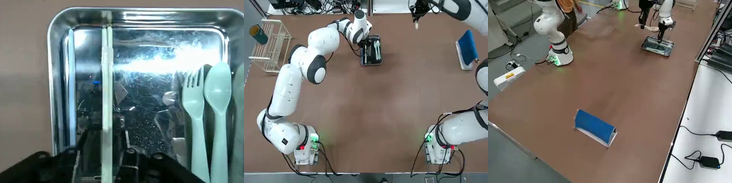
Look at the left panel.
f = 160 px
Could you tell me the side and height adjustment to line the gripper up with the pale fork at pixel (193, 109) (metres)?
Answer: 0.097 to the right, 0.023 up
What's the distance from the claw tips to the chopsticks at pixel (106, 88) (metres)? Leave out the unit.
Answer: 0.050
